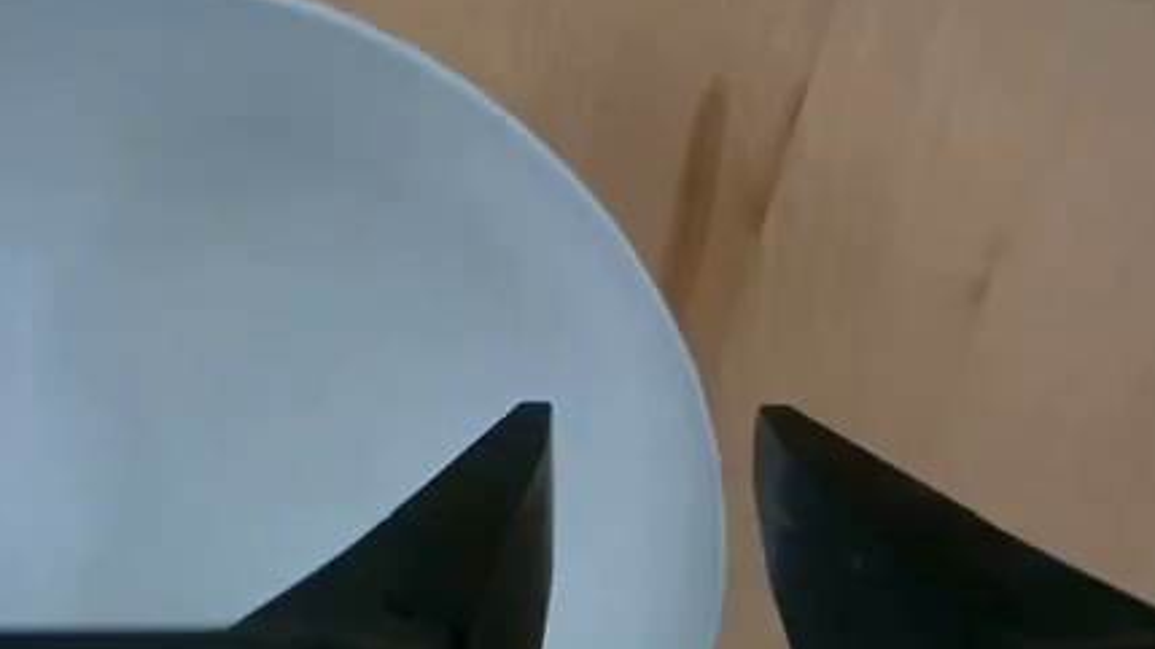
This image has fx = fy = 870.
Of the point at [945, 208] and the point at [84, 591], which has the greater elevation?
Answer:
The point at [84, 591].
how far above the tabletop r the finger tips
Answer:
About 63 mm.
